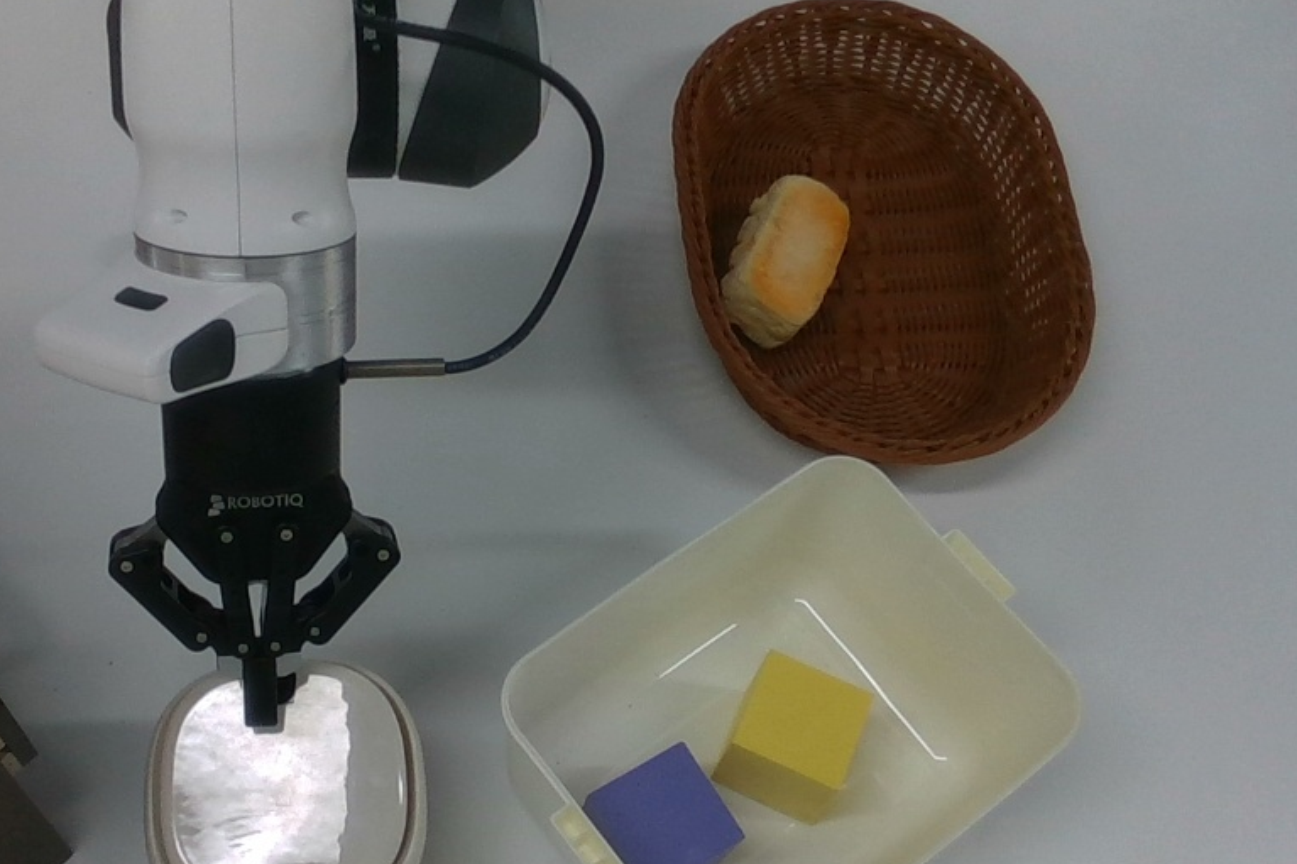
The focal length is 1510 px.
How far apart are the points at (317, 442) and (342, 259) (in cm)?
7.6
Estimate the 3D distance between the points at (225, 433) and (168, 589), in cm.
8.8
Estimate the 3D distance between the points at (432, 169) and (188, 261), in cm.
14.1
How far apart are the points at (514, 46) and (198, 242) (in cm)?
16.2
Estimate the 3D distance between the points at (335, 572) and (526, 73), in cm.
23.3
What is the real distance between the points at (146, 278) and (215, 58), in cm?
8.7
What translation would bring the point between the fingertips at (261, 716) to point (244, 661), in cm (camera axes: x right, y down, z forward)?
-0.5, -2.7, -2.2
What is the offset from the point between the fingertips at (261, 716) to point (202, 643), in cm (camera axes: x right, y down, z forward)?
-2.2, -3.6, -3.7
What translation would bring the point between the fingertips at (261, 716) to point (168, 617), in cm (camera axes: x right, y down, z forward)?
-3.5, -4.8, -4.3
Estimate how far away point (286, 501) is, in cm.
64.5
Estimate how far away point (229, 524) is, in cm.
64.0
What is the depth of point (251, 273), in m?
0.57
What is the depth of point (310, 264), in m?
0.58
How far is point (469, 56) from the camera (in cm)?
62.1
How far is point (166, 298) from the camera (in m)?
0.56
